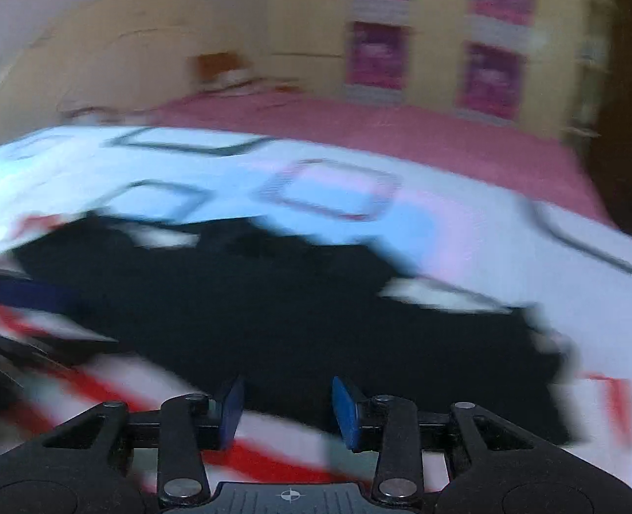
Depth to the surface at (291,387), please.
16.4 cm
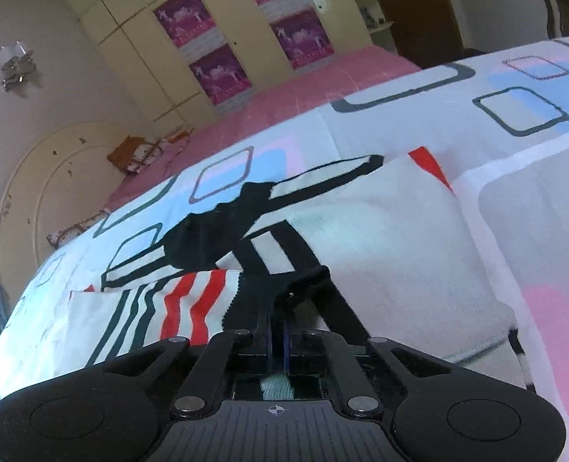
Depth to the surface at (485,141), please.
23.6 cm
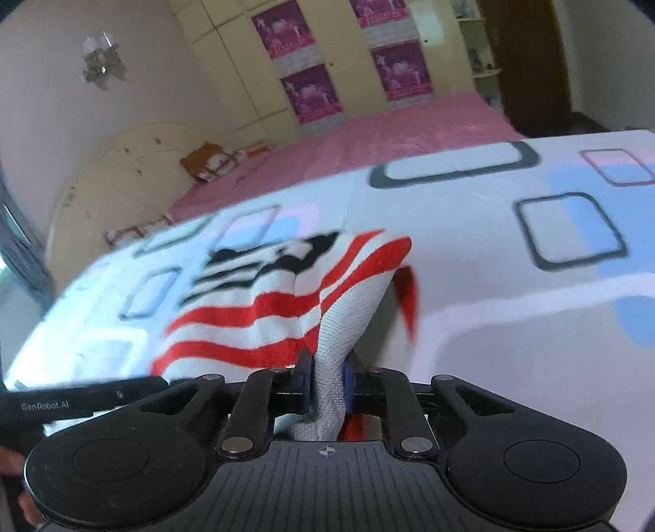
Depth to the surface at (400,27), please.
160.8 cm
